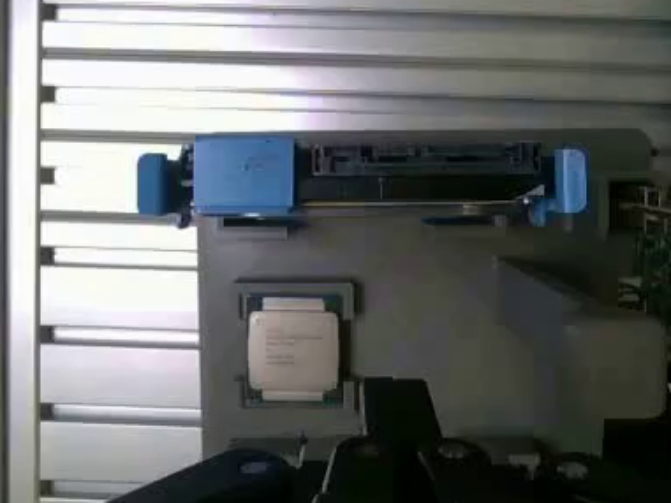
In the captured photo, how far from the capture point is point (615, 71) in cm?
32.7

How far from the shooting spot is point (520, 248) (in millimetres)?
329

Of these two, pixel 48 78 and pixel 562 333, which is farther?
pixel 48 78

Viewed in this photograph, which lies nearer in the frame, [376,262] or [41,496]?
[376,262]

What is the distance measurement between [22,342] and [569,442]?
273 millimetres

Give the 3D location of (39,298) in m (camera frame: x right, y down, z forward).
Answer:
(-0.148, 0.023, 0.349)

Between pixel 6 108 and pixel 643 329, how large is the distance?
0.998ft

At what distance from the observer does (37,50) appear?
0.332 m

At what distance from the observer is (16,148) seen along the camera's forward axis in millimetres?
338

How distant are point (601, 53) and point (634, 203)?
0.292ft

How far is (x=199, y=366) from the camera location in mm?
346

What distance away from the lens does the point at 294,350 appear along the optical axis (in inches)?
12.74

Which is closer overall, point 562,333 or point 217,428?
point 562,333

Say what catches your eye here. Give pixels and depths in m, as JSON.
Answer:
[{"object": "holder", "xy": [451, 291], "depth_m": 0.333}, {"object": "cpu", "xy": [294, 350], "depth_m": 0.324}]

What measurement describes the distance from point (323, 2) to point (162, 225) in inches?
5.26

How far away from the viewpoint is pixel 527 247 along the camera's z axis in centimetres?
32.9

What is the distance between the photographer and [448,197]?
0.182m

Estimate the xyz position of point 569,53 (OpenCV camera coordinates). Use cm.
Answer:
(11.2, -9.5, 32.6)
